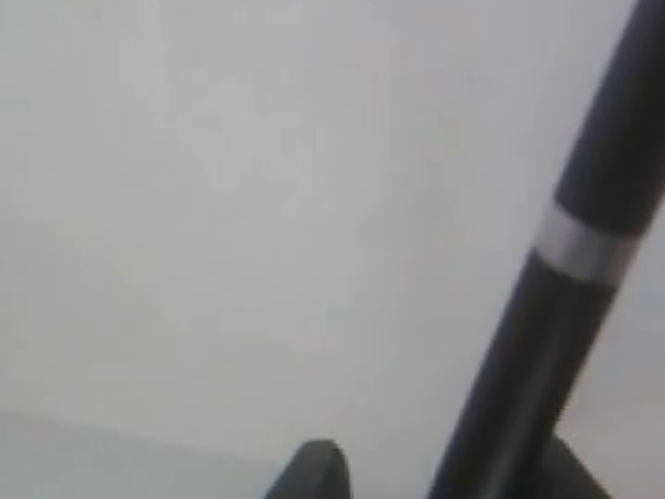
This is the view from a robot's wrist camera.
how far is point (158, 236) from point (471, 303) in real life
Measure in centimeters.
6.1 centimetres

Which is nearest the camera out of point (628, 303) and point (408, 470)?
Point (628, 303)

How far is point (630, 360) from me, looking through this camera? Measure in centimeters.
12.8 centimetres

does point (471, 303) sit further than 24 centimetres away from the lens
True or false?
False

